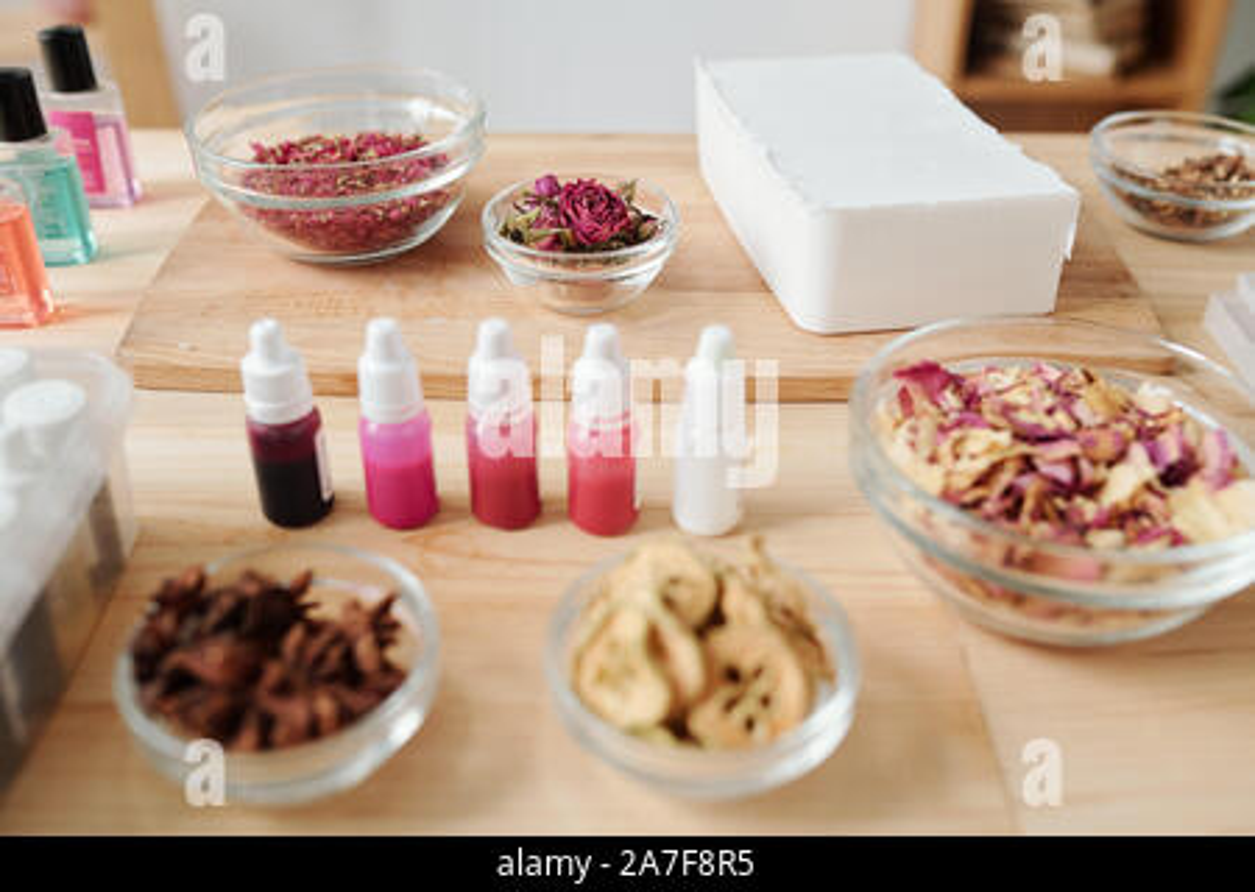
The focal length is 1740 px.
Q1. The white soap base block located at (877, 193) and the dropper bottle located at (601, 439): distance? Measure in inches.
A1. 6.3 inches

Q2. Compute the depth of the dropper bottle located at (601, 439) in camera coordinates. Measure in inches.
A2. 20.6 inches

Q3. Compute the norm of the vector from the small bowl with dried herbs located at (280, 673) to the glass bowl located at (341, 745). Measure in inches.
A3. 1.0 inches

